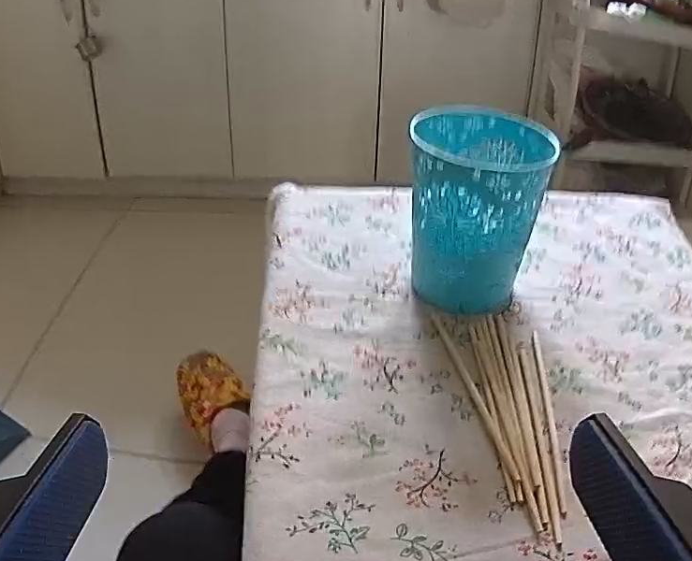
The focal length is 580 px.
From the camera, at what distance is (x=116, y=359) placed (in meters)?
1.038

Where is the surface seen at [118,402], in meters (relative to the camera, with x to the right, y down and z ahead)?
(-0.403, 0.220, 0.956)

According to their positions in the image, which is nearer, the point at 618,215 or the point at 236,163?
the point at 618,215

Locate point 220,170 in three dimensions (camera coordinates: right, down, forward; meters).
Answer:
(-0.328, -0.287, 1.465)

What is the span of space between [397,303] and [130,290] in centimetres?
85.3

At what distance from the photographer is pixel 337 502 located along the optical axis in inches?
14.10

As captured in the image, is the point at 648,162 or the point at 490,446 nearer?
the point at 490,446

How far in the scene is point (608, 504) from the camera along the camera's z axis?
0.094 metres

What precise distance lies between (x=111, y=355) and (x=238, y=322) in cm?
26.3

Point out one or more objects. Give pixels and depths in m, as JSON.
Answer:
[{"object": "chopsticks", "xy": [513, 417], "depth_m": 0.418}, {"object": "cup", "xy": [482, 209], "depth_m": 0.449}]

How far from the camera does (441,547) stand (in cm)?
33.1

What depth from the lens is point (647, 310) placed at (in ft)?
1.738

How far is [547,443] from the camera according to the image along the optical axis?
0.403m

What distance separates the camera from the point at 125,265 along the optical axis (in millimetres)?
1277

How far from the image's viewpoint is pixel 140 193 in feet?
4.963

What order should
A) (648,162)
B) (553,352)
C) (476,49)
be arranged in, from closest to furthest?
(553,352) → (648,162) → (476,49)

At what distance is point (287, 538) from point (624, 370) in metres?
0.320

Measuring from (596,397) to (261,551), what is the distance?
0.957 feet
